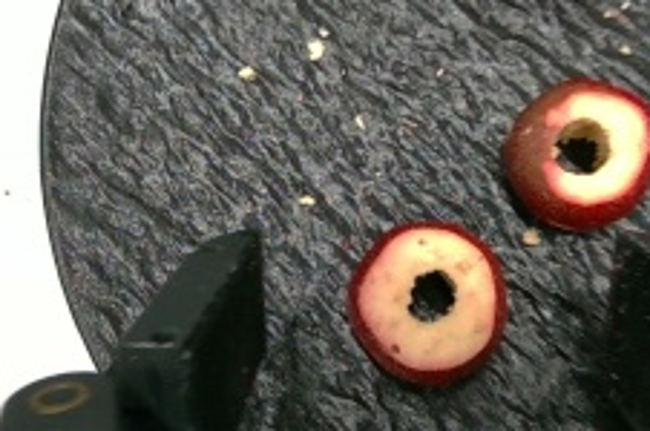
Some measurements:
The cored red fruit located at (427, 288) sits 4.8 in from the camera.
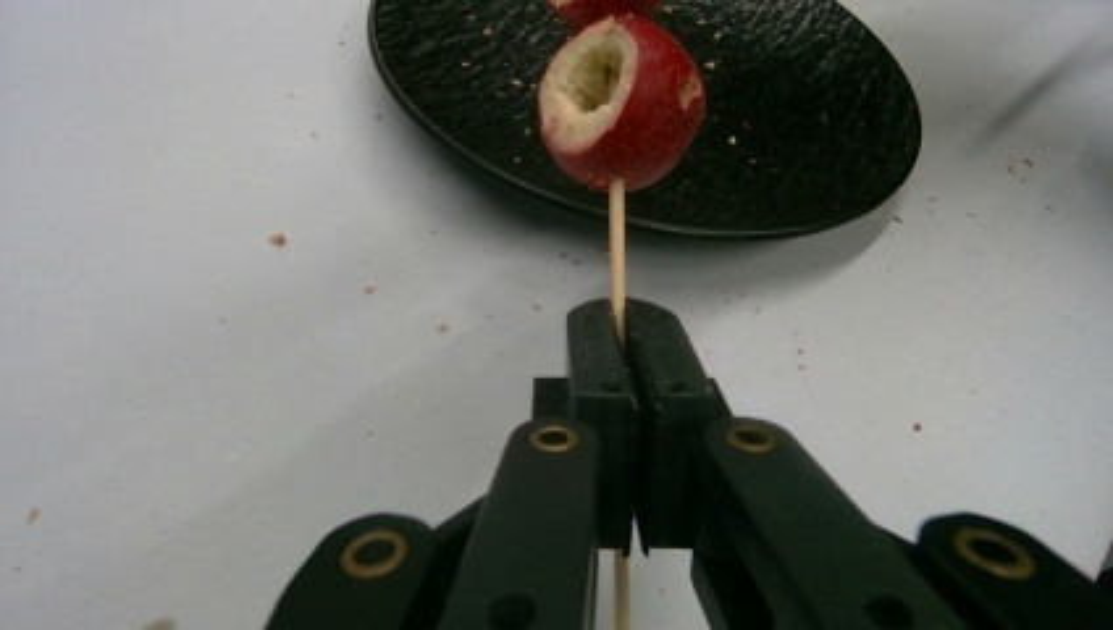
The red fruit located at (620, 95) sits 3.7 in from the camera.
